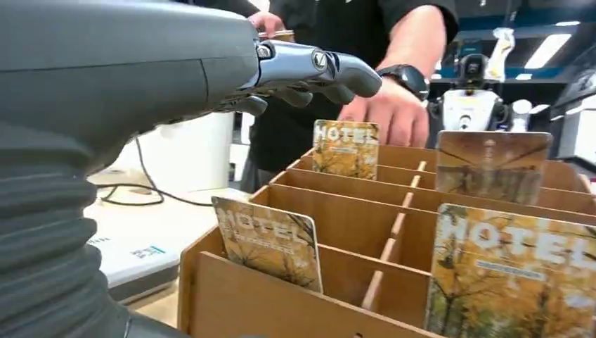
Along the camera's viewing axis, point x=184, y=294 is 15 cm out.
Along the camera's viewing axis, point x=545, y=142 is 16 cm out.
The distance between the camera and point x=198, y=296 comes out to 15 cm.
The distance from the camera to point x=477, y=199 is 18 cm.
Relative to the camera, point x=350, y=284 sits at a depth of 14 cm.
By my estimate, point x=538, y=283 is 11 cm from the camera.
Relative to the camera, point x=218, y=295 sits at a depth of 14 cm.
A straight line from point x=545, y=142 to point x=184, y=294 would be 20 cm long.
